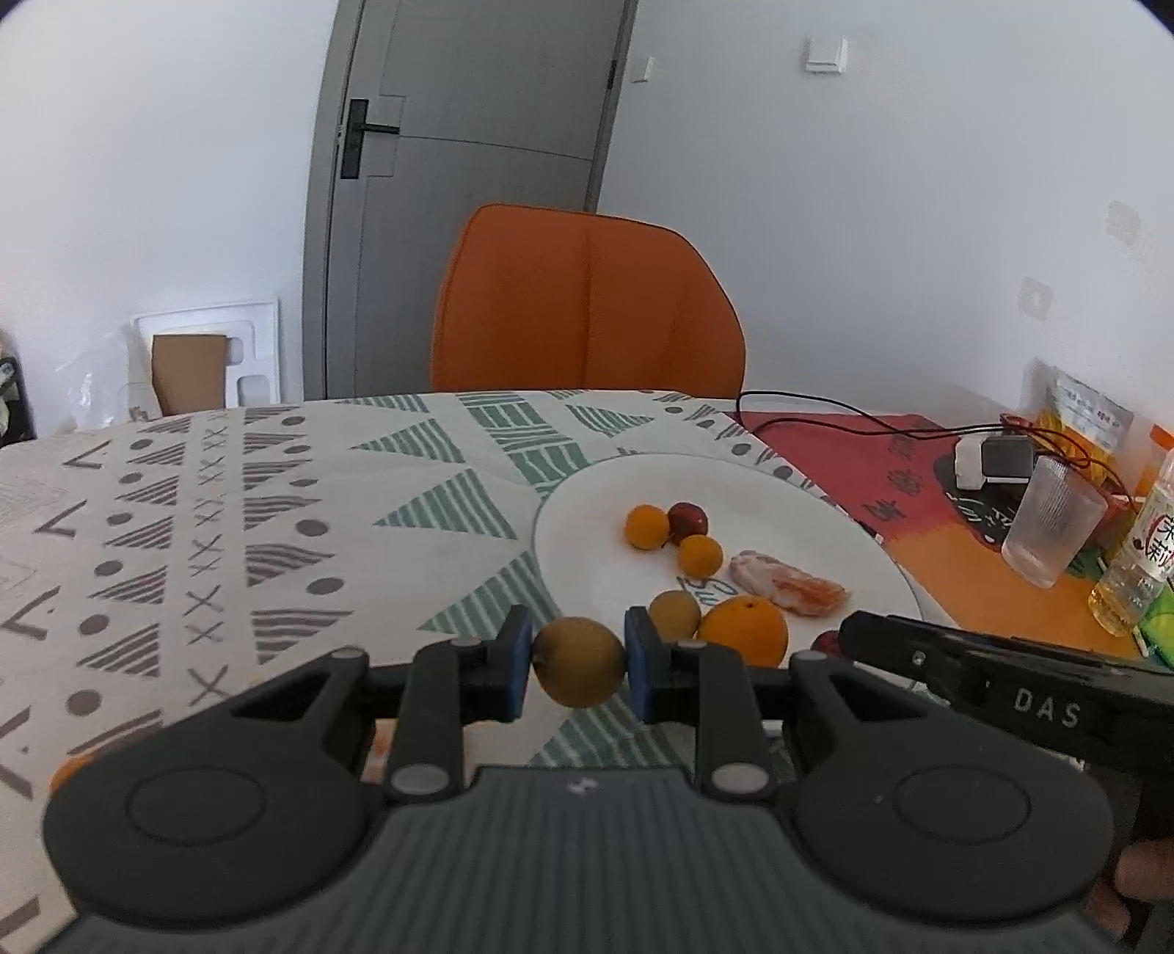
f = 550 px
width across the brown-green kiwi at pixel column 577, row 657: 2.2 centimeters.
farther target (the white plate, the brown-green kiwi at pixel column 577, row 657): The white plate.
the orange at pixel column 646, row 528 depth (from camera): 29.5 centimeters.
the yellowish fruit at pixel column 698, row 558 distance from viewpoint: 28.3 centimeters.
